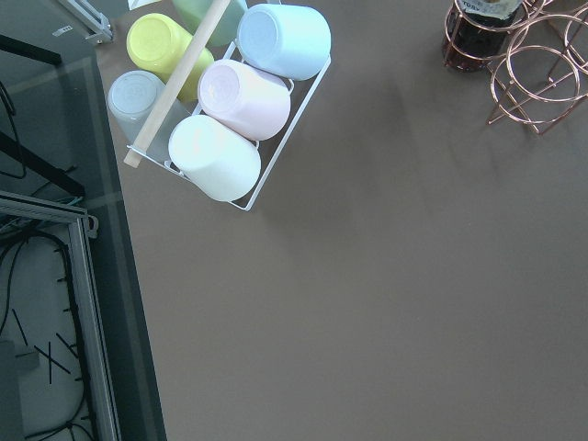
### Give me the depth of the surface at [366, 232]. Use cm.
52.6 centimetres

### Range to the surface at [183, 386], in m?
0.548 metres

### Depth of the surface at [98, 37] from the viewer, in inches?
23.4 inches

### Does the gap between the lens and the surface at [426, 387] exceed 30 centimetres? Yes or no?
Yes

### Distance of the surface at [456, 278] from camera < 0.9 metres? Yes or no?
Yes

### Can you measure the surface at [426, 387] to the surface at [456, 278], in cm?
13.0 centimetres

